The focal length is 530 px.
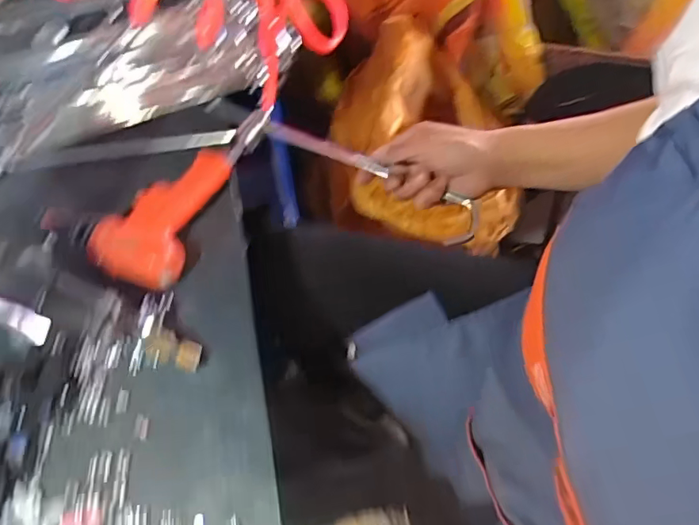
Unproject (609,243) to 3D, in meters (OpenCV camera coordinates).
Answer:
(0.135, -0.010, 0.274)

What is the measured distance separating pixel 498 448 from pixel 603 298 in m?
0.219

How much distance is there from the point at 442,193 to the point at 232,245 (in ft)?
0.681

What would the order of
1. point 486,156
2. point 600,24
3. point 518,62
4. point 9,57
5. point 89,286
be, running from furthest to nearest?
point 600,24, point 518,62, point 9,57, point 486,156, point 89,286

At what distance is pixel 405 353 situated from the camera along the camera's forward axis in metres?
0.543

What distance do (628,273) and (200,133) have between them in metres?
0.450

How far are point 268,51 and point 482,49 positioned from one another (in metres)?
0.574

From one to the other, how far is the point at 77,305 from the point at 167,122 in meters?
0.260

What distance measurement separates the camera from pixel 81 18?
2.339 ft

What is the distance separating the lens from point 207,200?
509 mm

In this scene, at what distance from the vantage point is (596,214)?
0.282m

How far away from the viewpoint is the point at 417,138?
1.569 feet

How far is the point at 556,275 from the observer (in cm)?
30.4

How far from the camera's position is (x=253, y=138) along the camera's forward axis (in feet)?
1.767

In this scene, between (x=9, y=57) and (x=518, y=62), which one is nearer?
(x=9, y=57)

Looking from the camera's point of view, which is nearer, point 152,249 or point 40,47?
point 152,249

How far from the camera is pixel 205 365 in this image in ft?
1.453

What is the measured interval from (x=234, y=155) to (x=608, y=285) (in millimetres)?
372

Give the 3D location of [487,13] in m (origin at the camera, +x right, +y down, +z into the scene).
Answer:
(0.266, -0.479, 0.986)

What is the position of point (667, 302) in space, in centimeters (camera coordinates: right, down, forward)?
(14.6, 1.8, 24.5)

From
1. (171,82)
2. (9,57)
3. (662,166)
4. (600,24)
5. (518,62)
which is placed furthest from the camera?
(600,24)

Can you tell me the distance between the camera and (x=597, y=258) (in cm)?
28.0

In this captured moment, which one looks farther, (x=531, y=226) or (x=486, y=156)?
(x=531, y=226)
